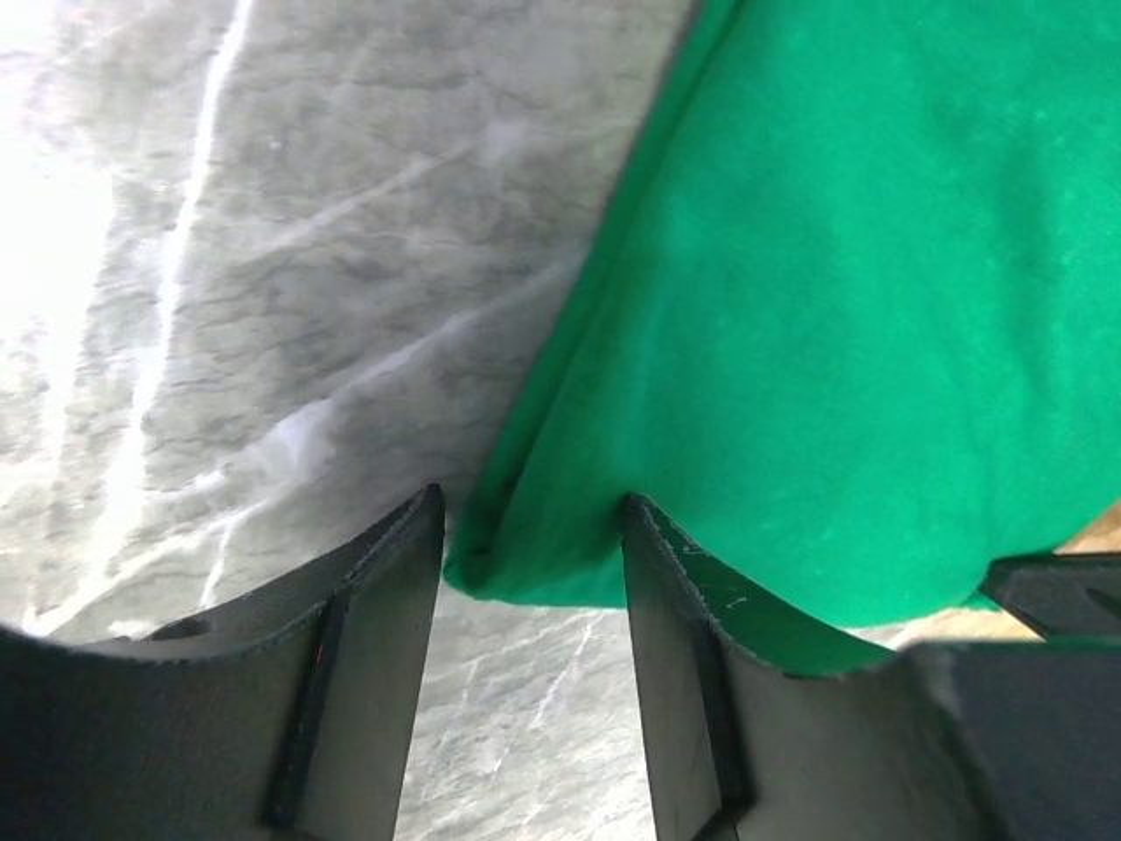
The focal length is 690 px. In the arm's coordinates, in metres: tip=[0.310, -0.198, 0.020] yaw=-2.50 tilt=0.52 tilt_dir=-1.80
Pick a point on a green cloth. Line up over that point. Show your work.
Green cloth: pixel (834, 340)
Spot straight below the gripper: (530, 506)
Offset right in the picture ~ 0.072 m
Offset up in the picture ~ 0.029 m
Picture right, in the arm's axes = (cos(yaw), sin(yaw)) = (cos(-2.50), sin(-2.50)) = (-0.801, -0.598)
Picture up, in the arm's axes = (-sin(yaw), cos(yaw)) = (0.598, -0.801)
Move = offset right * picture right + offset up * picture up = 0.072 * (-0.801, -0.598) + 0.029 * (0.598, -0.801) = (-0.040, -0.066) m
Goal = tip + move = (0.310, -0.198) + (-0.040, -0.066) = (0.270, -0.264) m
Length of the move = sqrt((-0.040)**2 + (-0.066)**2) = 0.077 m
Lined up to begin with (within 0.02 m)? 0.077 >= 0.02, so no
